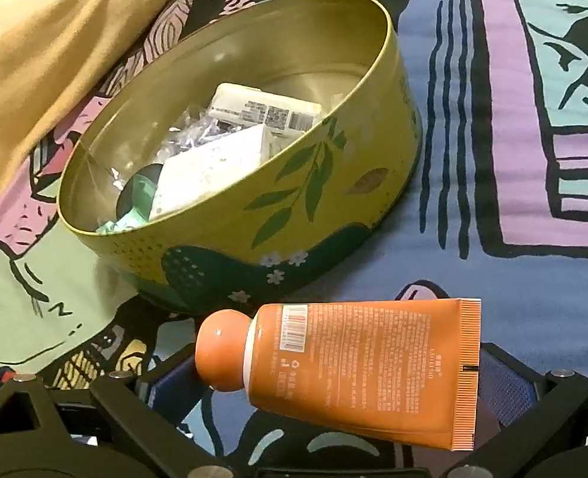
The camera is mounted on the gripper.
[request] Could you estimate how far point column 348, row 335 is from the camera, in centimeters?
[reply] Point column 348, row 335 sits about 11.5 centimeters away.
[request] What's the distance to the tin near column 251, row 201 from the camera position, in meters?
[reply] Roughly 0.209 meters.
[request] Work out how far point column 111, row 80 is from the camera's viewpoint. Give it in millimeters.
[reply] The depth is 619 millimeters.
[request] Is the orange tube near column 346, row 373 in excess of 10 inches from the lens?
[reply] no
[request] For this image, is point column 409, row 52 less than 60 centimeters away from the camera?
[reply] yes
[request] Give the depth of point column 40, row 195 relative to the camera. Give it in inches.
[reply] About 18.7 inches.
